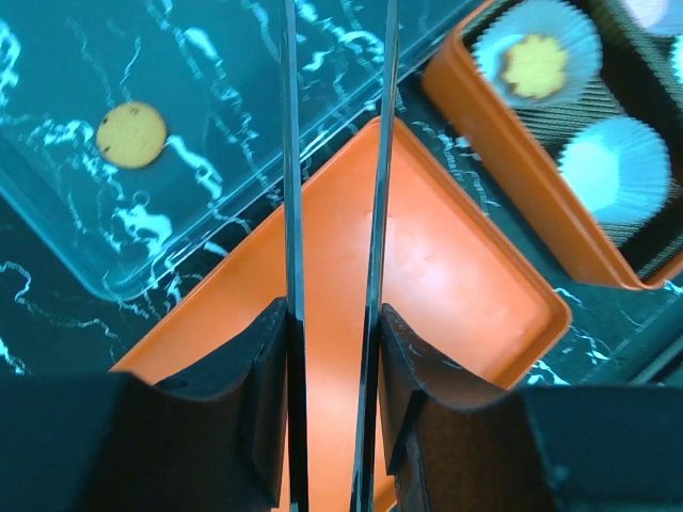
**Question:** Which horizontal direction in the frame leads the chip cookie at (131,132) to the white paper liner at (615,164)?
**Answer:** Right

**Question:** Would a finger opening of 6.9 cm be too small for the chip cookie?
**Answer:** No

